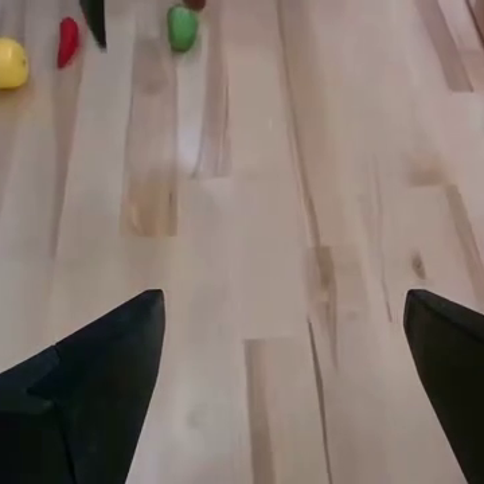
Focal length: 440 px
To point right at the red pepper located at x=70, y=31, I need to shift 7.2 in to the left and 3.7 in up.
Along where the gripper points, the separation between its tips and the red pepper located at x=70, y=31 is 13.7 in.
